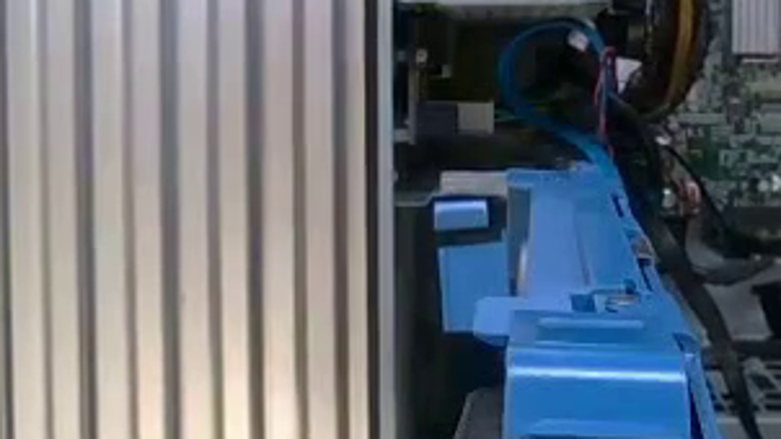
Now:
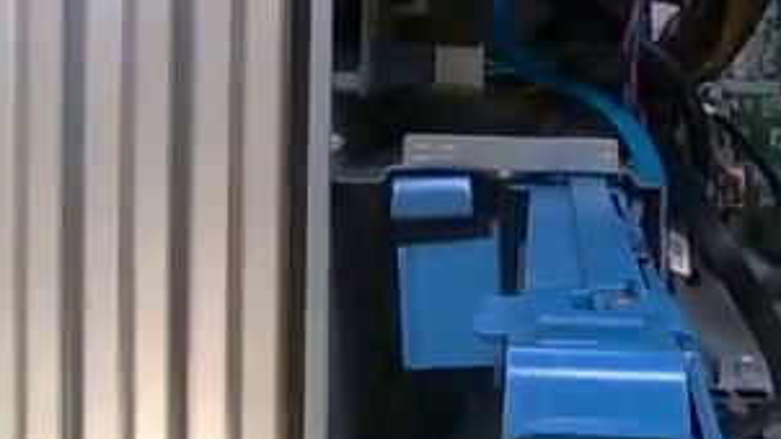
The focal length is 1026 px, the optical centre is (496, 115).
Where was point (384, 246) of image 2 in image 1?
[423, 249]
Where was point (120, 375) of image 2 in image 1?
[211, 354]
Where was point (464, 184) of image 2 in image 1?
[482, 205]
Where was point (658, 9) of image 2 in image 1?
[623, 65]
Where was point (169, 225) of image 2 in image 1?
[247, 235]
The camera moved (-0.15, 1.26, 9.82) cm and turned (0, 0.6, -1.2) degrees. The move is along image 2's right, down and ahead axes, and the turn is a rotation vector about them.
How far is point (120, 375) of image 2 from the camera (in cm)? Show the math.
Match in image 1: (211, 354)
Lens distortion: small
With the camera's turn undone = (211, 354) rotated by (0, -0.6, 1.2) degrees = (194, 349)
Parallax in x = 194 − 120 = 74 px
Pixels from centre = 194 − 496 = -302 px
Depth = (focal length × move right − pixels from centre × move ahead) ÷ parallax = (1026 × (-0.15) − (-302) × 9.82) ÷ 74 = (-153.9 − (-2965.64)) ÷ 74 = 2811.74 ÷ 74 = 38.0 cm
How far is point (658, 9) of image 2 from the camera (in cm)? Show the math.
Match in image 1: (623, 65)
Lens distortion: small
With the camera's turn undone = (623, 65) rotated by (0, -0.6, 1.2) degrees = (613, 68)
Parallax in y = 68 − 9 = 59 px
Pixels from centre = 68 − 115 = -47 px
Depth = (focal length × move down − pixels from centre × move ahead) ÷ parallax = (1026 × 1.26 − (-47) × 9.82) ÷ 59 = (1292.76 − (-461.54)) ÷ 59 = 1754.3 ÷ 59 = 29.7 cm
